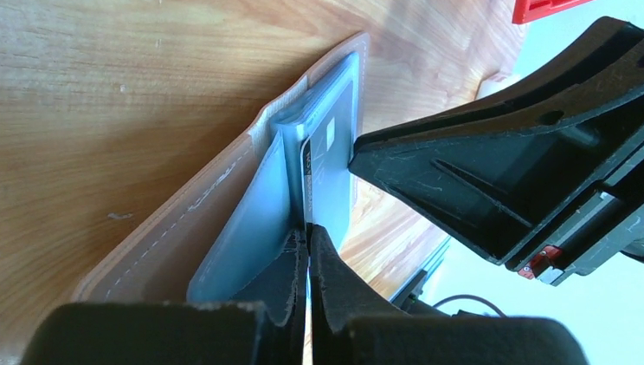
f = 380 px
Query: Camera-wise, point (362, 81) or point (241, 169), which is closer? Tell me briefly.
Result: Closer: point (241, 169)
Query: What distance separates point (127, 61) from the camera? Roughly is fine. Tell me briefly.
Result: Roughly 87 millimetres.
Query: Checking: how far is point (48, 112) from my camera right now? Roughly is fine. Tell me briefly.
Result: I'd say 77 millimetres.
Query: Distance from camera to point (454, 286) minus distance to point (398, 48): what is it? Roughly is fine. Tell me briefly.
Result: by 558 millimetres
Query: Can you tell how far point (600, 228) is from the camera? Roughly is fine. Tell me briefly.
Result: Depth: 146 millimetres.
